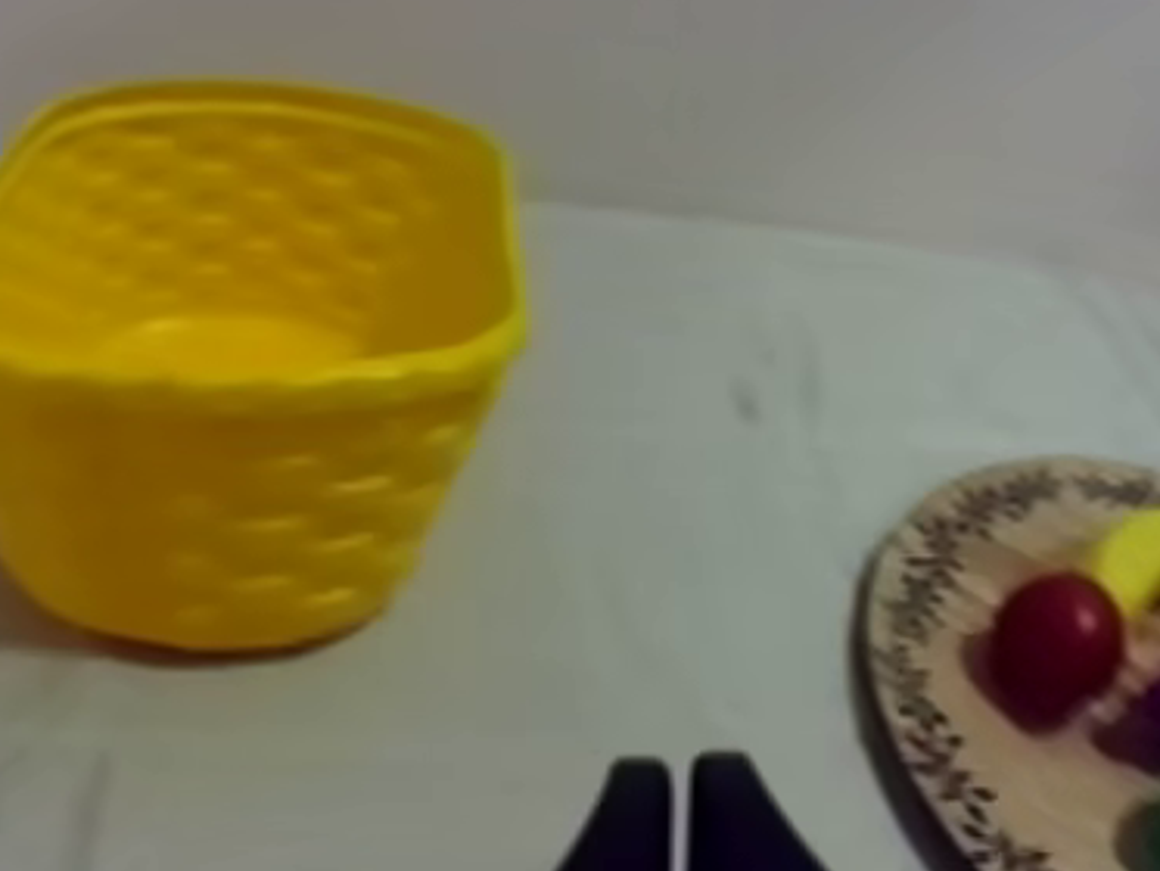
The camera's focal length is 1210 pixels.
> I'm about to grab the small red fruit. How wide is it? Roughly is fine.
52 mm.
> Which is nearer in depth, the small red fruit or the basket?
The small red fruit.
